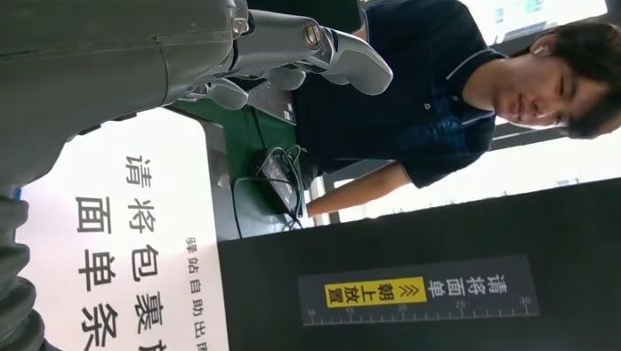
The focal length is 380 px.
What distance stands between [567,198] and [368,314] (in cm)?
19.6

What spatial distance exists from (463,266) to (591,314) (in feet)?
0.316

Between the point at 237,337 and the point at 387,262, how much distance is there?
18.8 cm

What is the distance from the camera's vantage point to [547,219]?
322 mm

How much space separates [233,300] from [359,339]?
0.144 meters

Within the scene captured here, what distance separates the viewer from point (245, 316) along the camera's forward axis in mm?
414

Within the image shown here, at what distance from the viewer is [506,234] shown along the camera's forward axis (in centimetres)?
33.1

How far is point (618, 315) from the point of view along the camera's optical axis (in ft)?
0.982

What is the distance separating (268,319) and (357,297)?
10.2 centimetres

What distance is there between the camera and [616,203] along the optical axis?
30.7 centimetres

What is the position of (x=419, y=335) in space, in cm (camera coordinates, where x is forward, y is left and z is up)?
(34.8, -9.8, -14.5)

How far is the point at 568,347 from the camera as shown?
0.308 meters

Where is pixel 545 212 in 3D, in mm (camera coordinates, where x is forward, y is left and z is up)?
(322, -193, -31)

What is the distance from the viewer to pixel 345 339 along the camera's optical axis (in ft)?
1.222

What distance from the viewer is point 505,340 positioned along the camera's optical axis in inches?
12.74

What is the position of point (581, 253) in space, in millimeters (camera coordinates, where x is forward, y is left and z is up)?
(311, -215, -62)

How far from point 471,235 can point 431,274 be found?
0.049 m

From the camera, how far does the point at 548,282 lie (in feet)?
1.039
